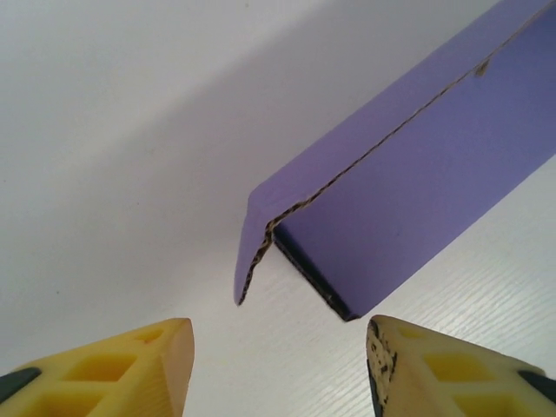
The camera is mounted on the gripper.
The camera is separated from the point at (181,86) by 21.5 centimetres.
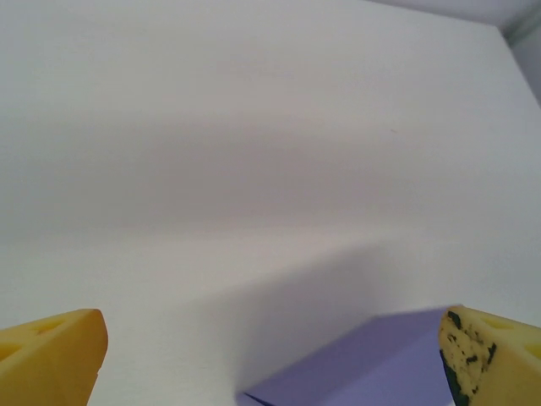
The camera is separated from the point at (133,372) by 23.3 centimetres.
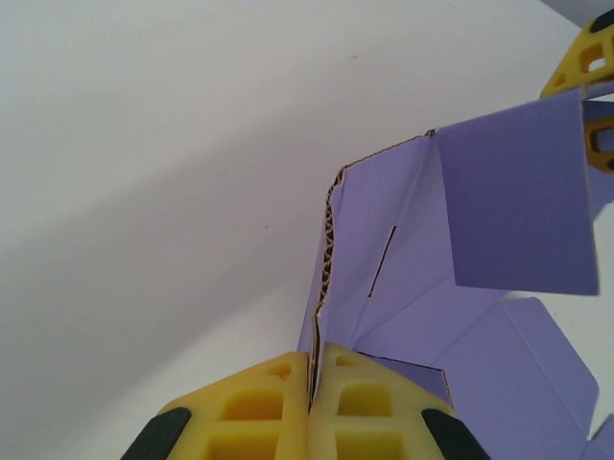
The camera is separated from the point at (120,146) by 28.1 centimetres.
